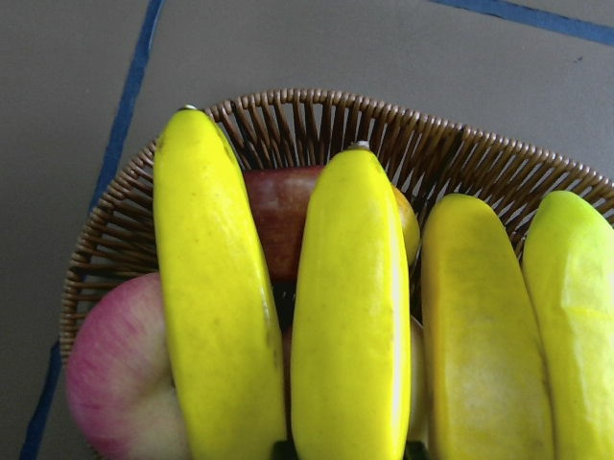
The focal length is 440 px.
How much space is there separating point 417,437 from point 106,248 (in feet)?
0.556

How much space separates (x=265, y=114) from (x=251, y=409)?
0.134 meters

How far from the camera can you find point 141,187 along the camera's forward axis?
21.9 cm

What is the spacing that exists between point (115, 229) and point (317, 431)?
14.8 centimetres

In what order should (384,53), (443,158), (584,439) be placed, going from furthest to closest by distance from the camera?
1. (384,53)
2. (443,158)
3. (584,439)

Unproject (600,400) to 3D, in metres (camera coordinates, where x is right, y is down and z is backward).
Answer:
(0.092, 0.054, -0.139)

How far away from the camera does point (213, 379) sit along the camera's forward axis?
147 millimetres

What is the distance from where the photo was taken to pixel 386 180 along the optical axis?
165mm

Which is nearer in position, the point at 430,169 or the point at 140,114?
the point at 430,169

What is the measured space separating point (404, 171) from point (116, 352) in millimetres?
157

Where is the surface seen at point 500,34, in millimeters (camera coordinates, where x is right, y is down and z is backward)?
(109, -110, -251)

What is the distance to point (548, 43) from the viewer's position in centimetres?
25.0

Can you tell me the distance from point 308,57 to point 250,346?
17.6cm

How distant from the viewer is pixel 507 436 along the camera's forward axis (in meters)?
0.144

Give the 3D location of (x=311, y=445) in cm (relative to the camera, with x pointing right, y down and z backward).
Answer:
(0.1, 6.7, -13.6)

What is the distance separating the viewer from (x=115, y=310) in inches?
6.96

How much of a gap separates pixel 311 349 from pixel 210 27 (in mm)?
204

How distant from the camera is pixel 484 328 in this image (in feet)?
0.517

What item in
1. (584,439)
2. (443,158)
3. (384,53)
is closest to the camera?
(584,439)

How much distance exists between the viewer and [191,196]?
0.516 feet

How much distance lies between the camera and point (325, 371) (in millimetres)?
138

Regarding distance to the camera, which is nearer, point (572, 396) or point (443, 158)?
point (572, 396)

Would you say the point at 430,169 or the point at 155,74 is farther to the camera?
the point at 155,74
